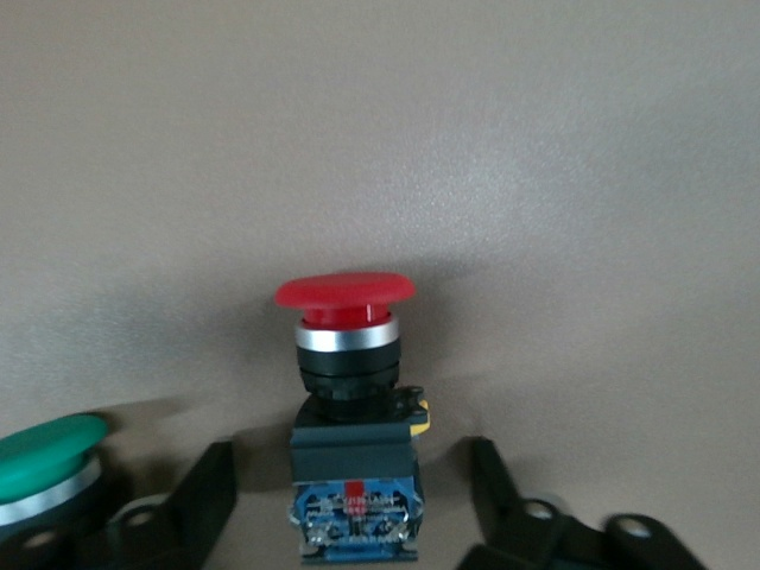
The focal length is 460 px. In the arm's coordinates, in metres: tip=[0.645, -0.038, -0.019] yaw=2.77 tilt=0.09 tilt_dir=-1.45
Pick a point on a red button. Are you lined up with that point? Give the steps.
Red button: pixel (347, 392)
Where the gripper would land: (352, 454)
Gap right in the image ~ 0.002 m
Gap up in the image ~ 0.031 m
Image right, in the arm's axes = (cos(yaw), sin(yaw)) = (cos(2.77), sin(2.77)) = (-0.932, 0.363)
Image up, in the arm's axes = (-sin(yaw), cos(yaw)) = (-0.363, -0.932)
Move = gap right * image right + gap up * image up = 0.002 * (-0.932, 0.363) + 0.031 * (-0.363, -0.932) = (-0.013, -0.028) m
Target = tip + move = (0.645, -0.038) + (-0.013, -0.028) = (0.632, -0.066) m
Length of the move = sqrt((-0.013)**2 + (-0.028)**2) = 0.031 m
Lined up (within 0.02 m)? 0.031 >= 0.02, so no
